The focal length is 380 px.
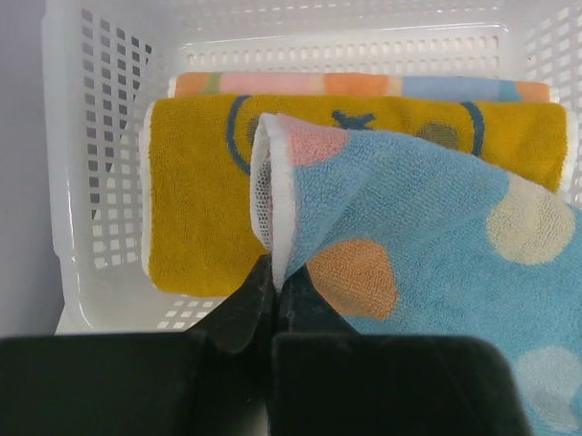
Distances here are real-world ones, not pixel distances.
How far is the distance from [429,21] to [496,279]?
22.3 centimetres

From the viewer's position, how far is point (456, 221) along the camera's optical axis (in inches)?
5.90

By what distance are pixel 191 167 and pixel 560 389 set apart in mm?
216

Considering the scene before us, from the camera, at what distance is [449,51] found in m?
0.294

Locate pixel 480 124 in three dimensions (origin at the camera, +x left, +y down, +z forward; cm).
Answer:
(-10.4, -5.2, 20.4)

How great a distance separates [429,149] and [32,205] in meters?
0.297

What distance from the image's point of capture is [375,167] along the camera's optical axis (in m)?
0.132

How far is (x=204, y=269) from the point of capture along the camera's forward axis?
21.8 cm

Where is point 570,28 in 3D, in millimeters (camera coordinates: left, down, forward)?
(-176, -119, 231)

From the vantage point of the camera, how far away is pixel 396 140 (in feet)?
0.452

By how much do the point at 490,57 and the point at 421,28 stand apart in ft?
0.193

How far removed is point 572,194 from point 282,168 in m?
0.201

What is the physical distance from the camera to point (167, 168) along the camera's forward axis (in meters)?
0.226

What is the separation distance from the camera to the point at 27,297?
0.321 m

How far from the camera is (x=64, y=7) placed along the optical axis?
214 millimetres

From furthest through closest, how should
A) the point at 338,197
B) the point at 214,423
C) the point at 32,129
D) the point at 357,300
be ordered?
the point at 32,129
the point at 357,300
the point at 338,197
the point at 214,423

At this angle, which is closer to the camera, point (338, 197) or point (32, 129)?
point (338, 197)

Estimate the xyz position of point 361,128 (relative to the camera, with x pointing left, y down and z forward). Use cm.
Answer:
(-4.1, -5.1, 21.4)

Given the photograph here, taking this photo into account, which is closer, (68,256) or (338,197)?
(338,197)

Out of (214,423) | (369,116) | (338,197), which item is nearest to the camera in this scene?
(214,423)

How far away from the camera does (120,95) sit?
0.862 feet

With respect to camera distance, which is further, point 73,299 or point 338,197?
point 73,299

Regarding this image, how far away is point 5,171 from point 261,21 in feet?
0.700
